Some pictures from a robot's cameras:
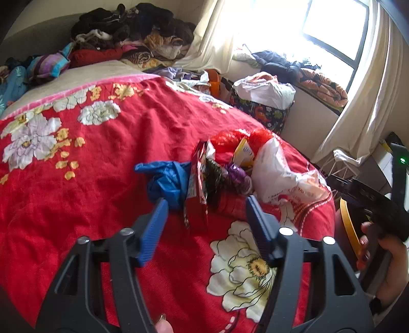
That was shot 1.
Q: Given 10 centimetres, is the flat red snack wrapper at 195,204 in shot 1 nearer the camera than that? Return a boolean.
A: false
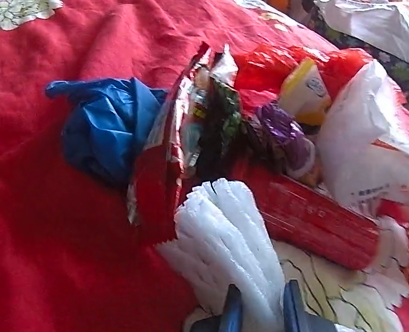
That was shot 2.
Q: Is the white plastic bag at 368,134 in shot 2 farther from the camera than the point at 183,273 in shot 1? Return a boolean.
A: true
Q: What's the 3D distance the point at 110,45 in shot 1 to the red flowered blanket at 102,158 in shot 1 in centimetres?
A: 145.7 centimetres
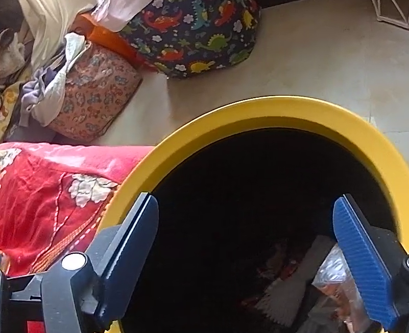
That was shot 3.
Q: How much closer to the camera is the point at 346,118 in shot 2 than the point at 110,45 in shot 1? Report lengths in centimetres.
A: 77.3 centimetres
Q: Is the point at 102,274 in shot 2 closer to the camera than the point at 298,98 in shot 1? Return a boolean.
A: true
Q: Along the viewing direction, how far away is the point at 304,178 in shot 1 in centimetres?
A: 21.8 centimetres
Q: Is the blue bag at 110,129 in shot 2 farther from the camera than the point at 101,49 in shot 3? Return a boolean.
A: false
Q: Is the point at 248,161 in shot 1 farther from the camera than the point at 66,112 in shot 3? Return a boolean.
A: false
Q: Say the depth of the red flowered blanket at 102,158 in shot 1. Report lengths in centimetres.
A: 19.6 centimetres
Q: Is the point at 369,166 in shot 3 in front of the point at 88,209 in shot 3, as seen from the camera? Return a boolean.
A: true
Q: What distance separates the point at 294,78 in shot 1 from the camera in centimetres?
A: 112.9 centimetres
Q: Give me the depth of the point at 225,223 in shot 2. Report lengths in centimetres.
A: 11.2 centimetres
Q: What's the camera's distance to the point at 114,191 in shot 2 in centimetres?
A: 13.6 centimetres
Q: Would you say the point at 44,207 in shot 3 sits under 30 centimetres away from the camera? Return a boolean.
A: false
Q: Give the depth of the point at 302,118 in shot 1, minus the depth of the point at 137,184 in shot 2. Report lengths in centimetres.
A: 112.4 centimetres
